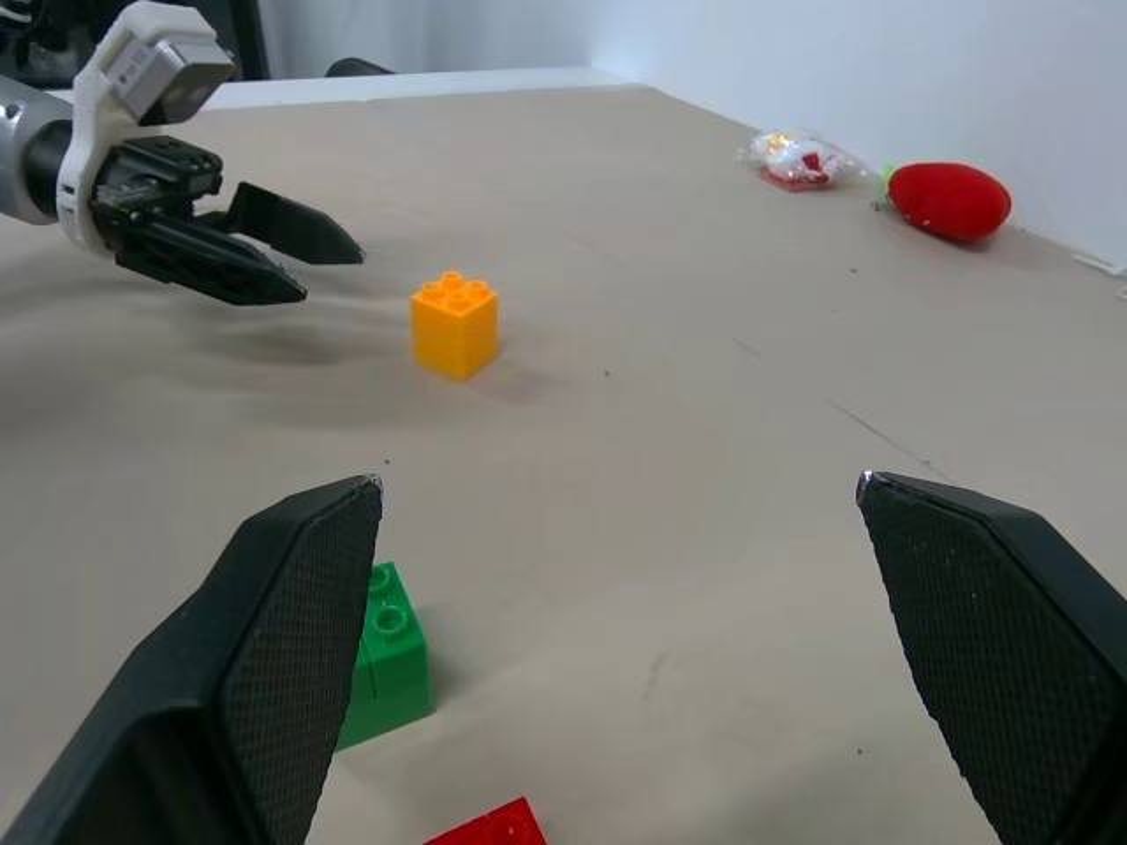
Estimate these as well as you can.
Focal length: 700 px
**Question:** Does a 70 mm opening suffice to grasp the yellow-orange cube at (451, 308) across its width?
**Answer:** yes

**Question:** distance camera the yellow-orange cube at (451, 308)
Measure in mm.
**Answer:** approximately 320 mm

